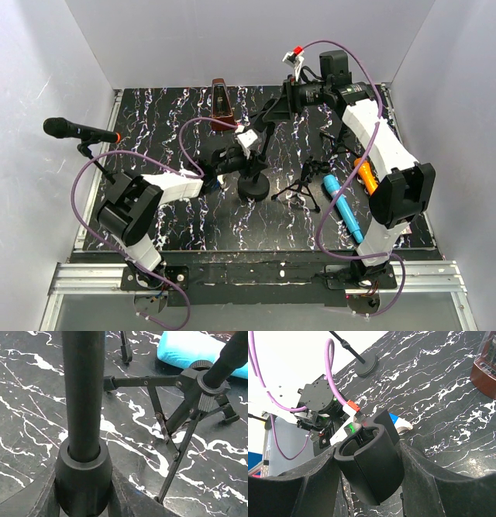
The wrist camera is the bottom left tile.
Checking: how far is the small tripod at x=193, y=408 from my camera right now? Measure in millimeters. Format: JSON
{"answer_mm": 219}

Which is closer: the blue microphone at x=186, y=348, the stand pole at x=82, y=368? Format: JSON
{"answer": "stand pole"}

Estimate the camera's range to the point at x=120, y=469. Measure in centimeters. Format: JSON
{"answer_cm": 27.0}

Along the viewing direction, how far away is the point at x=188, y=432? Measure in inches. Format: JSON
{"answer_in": 8.7}

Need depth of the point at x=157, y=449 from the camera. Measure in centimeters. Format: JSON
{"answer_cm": 29.1}

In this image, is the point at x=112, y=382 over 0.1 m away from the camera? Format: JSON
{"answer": true}

